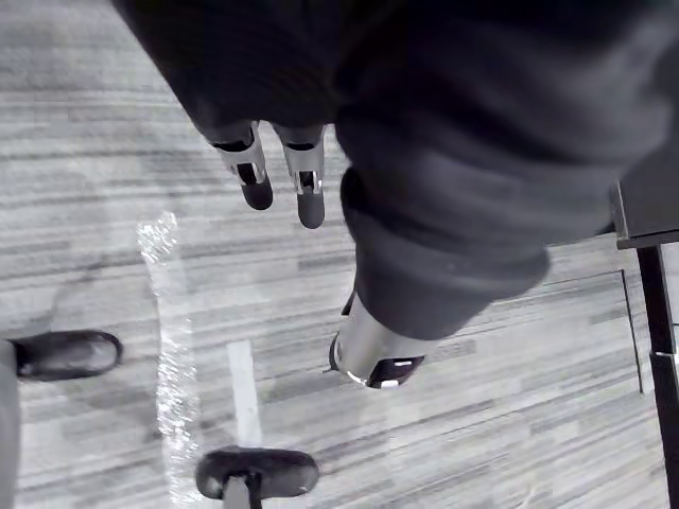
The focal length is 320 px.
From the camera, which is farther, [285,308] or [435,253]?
[285,308]

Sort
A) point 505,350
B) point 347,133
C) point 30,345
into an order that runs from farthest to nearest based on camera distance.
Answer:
point 505,350 > point 30,345 > point 347,133

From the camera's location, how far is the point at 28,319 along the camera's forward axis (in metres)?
0.41

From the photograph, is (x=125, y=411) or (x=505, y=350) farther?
(x=505, y=350)

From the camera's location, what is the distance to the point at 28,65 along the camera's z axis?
430 mm

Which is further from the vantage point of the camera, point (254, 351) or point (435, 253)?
point (254, 351)

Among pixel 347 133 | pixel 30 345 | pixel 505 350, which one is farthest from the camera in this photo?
pixel 505 350

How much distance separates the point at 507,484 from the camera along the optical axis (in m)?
0.63

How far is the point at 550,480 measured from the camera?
0.66 metres

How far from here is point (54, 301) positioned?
0.42 m

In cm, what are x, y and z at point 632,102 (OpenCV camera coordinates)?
(3.8, -2.2, 4.3)

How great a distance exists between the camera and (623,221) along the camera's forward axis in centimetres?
43.3

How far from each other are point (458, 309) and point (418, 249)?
0.03 meters

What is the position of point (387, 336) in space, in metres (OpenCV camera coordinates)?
(0.012, 0.023, 0.104)

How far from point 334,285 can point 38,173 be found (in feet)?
1.44

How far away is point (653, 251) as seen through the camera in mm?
766

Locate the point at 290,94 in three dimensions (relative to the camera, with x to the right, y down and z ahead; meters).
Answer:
(-0.014, -0.040, 0.074)

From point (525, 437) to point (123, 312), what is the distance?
75.6 cm

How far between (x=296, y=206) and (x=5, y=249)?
0.39 m

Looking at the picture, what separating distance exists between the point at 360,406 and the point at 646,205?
497mm

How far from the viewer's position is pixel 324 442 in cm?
51.9

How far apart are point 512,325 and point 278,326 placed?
0.48 metres

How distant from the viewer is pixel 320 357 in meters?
0.52
